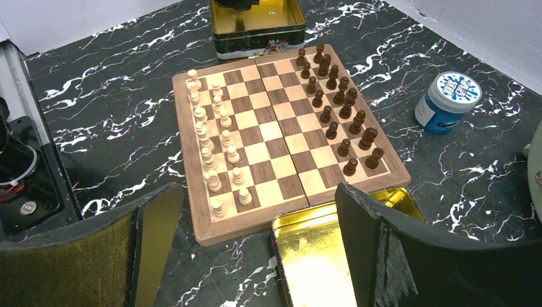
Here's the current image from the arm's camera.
what sideways move puts the gripper in line with the gold tray at [307, 239] in metres? No need to be exact. Reply in plain English.
Answer: Something like 0.05 meters right.
From the TCP, which is closer: the board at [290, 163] or the blue jar? Reply in plain English.
Answer: The board is the nearer one.
Are my finger tips less than 0.29 meters off from the gold tin at [262, 30]?
Answer: no
Distance from the jaw tips to the gold tray at [307, 239] along the approach axis in metres? No need to be exact. Reply in plain English.
Answer: Roughly 0.06 meters ahead of the tips.
